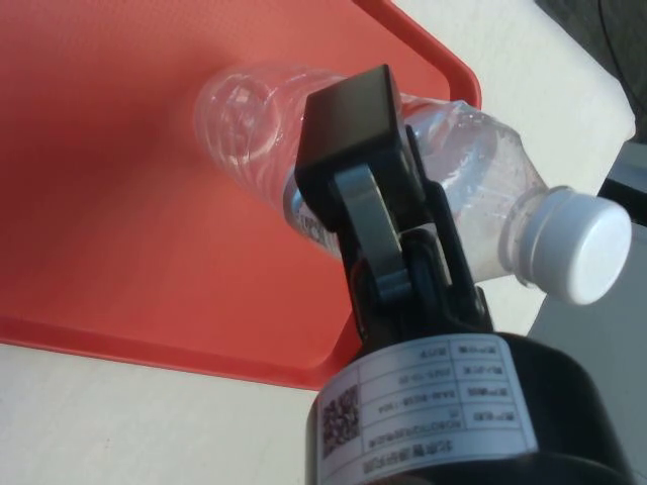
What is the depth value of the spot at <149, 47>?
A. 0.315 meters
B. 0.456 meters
A
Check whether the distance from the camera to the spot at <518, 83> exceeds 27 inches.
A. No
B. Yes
A
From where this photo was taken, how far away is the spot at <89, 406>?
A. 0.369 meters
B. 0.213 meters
A
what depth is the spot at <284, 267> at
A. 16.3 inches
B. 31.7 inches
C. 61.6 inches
A
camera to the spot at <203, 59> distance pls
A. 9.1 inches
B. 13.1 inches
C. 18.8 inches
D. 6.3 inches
B
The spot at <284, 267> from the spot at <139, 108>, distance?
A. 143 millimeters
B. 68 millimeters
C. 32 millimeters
A
